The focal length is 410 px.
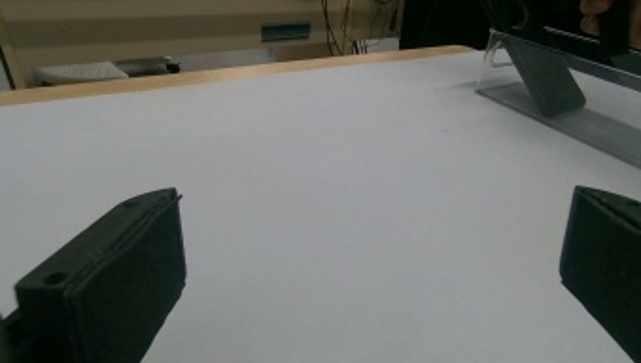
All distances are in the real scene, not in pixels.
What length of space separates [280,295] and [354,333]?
0.041 m

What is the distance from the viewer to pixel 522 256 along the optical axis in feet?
0.802

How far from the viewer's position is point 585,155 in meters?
0.369

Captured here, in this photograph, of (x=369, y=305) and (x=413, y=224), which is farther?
(x=413, y=224)

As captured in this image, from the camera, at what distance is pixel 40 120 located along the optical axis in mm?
338

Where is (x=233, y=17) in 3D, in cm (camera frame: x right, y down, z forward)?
(-31.3, -59.0, 147.2)

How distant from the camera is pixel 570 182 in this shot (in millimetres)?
324

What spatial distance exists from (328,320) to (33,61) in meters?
1.417

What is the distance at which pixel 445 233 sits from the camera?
10.12 inches

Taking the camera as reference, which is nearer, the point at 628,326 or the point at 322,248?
the point at 628,326

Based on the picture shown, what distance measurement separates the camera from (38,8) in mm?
1170

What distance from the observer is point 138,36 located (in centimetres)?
134.7

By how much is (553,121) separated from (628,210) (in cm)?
38.6

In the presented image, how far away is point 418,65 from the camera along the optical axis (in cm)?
56.1

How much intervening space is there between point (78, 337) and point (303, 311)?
148mm

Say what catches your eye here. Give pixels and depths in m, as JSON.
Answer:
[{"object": "case", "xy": [547, 82], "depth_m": 0.409}]

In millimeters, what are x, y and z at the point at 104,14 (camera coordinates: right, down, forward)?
(-665, -517, 1262)

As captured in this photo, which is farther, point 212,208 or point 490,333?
point 212,208
